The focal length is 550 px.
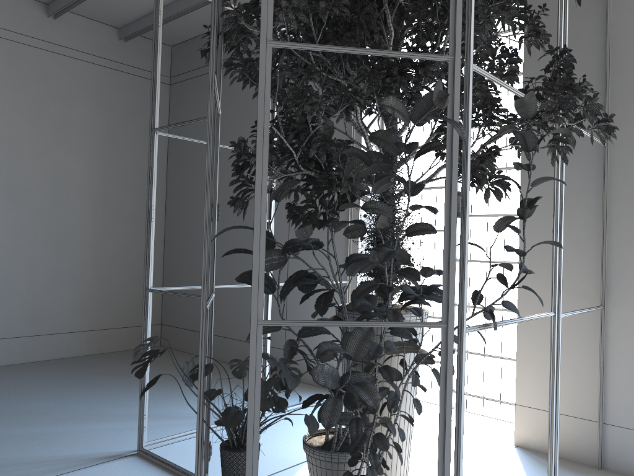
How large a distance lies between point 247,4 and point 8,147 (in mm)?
4562

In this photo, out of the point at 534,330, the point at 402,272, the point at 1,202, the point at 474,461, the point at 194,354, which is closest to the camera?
the point at 402,272

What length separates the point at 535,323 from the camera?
13.6 feet

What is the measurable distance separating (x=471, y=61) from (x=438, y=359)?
3608 mm

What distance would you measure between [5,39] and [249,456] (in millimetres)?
6208

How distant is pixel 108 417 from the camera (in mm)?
4583

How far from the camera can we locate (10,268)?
6.39 meters

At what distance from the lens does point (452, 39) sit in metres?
2.27

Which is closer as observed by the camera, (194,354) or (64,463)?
(64,463)

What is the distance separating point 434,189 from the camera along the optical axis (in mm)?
5403

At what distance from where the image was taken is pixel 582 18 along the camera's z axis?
157 inches

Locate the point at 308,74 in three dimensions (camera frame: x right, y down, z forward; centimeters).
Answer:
(-5, -82, 276)

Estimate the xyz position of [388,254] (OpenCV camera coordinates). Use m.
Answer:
(0.29, 0.07, 2.22)

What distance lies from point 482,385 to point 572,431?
1.11 m

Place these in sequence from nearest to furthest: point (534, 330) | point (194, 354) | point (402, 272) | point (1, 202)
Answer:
point (402, 272) → point (534, 330) → point (1, 202) → point (194, 354)

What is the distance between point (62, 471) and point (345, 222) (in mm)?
2398

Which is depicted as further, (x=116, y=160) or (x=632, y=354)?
(x=116, y=160)

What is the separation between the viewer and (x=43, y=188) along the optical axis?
6.65m

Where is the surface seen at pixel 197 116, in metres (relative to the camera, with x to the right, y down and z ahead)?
(-1.62, -1.65, 7.47)

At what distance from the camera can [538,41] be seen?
3591 mm

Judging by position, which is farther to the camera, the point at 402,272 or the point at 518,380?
the point at 518,380

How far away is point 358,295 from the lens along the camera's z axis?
7.71ft

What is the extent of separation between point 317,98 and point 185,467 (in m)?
2.54
